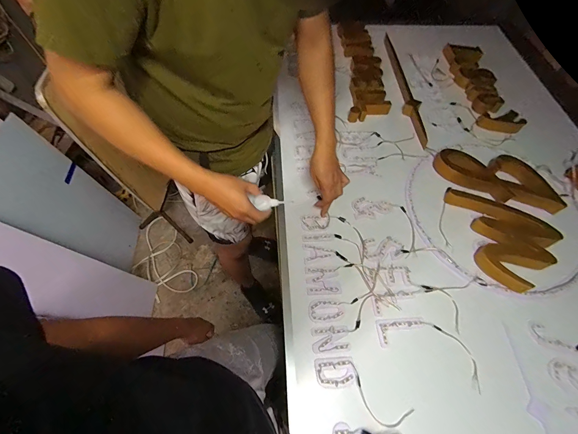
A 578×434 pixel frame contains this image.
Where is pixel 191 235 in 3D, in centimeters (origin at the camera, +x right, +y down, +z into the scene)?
(-55.2, 10.7, 162.1)

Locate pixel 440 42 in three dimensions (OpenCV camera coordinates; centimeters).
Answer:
(62.9, -72.3, 118.5)

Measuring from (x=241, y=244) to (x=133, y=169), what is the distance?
0.690m

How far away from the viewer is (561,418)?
587 millimetres

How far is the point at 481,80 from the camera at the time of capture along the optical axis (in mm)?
1055

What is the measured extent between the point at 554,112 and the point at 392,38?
64.5 centimetres

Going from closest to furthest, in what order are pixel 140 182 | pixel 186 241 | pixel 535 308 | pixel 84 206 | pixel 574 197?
pixel 535 308, pixel 574 197, pixel 140 182, pixel 84 206, pixel 186 241

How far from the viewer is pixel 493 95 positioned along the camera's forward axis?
3.336ft

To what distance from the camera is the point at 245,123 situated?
62.5 centimetres

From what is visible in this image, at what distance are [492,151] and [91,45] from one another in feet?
3.567

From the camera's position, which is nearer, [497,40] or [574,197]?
[574,197]

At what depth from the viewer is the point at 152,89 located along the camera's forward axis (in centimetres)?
54.8

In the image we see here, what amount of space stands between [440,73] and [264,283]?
3.890 feet

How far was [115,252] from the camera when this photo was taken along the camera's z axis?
1431mm

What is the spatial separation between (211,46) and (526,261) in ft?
2.812

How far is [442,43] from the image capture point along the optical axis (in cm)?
118.0

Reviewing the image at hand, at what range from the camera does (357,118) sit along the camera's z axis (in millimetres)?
969

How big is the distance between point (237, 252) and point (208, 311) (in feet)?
1.068

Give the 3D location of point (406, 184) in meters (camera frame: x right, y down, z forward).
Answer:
(0.344, -0.094, 0.836)

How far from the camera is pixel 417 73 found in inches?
43.52

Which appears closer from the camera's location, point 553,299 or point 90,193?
point 553,299

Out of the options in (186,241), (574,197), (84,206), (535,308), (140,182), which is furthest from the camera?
(186,241)

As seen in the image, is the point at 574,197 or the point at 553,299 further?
the point at 574,197
